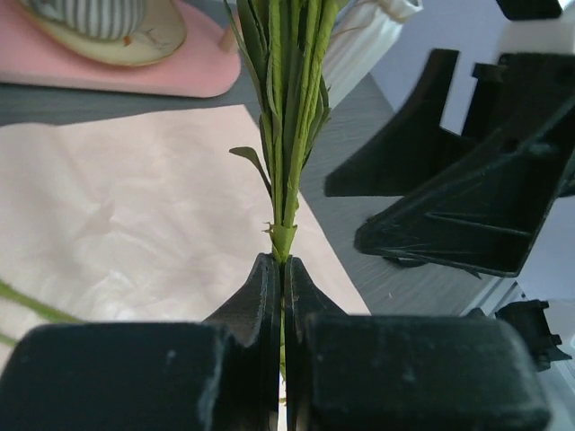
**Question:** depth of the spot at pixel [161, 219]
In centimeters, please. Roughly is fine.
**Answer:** The spot at pixel [161, 219] sits about 39 cm away.

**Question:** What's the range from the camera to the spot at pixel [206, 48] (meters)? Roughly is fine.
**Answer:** 0.52 m from the camera.

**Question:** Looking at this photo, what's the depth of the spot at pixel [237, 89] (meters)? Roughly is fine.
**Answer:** It's roughly 0.56 m from the lens.

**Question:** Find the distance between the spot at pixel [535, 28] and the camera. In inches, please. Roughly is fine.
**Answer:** It's roughly 7 in from the lens.

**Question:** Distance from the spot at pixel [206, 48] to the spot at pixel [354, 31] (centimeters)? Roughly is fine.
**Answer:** About 22 cm.

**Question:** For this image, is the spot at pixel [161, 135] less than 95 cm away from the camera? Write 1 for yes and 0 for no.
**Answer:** 1

